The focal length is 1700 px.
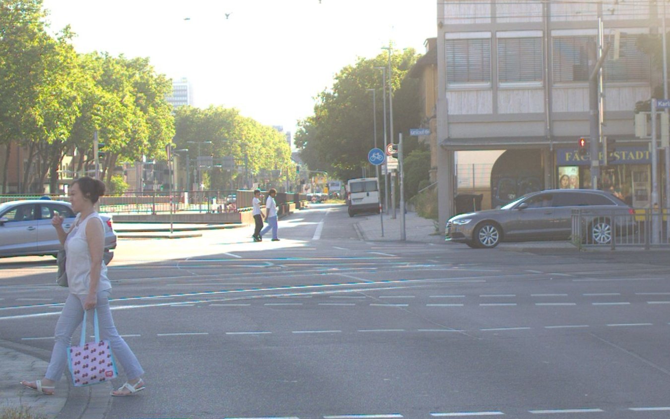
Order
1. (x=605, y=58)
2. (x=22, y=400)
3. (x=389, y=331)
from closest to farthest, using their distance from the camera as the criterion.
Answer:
1. (x=22, y=400)
2. (x=389, y=331)
3. (x=605, y=58)

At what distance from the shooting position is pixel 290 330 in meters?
18.1

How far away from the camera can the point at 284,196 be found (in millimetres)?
55610

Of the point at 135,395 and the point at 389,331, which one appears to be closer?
the point at 135,395

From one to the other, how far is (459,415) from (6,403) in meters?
3.20

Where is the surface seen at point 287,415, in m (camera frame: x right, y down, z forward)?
(-0.32, 1.38, 11.45)

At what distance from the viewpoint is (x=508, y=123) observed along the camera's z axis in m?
58.2

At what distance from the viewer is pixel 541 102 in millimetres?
57979

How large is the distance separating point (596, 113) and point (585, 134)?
0.81 metres

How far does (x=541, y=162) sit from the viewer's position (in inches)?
2458

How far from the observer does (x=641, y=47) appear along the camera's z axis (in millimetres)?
57536

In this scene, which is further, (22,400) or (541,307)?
(541,307)

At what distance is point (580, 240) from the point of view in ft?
134

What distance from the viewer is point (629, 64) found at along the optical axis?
57.7 metres

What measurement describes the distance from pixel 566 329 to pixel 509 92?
40.2 m

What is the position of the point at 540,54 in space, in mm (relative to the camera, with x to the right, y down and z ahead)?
(7001, -5240, 57883)

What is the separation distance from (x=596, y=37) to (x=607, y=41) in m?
4.90

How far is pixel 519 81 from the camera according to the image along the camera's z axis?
58.0 metres

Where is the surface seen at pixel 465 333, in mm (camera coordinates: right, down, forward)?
(1380, 1296, 17908)

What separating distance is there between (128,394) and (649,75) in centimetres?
4726

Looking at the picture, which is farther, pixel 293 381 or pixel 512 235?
pixel 512 235

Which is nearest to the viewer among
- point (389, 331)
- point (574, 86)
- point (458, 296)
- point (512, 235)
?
point (389, 331)

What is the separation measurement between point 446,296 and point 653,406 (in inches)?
451
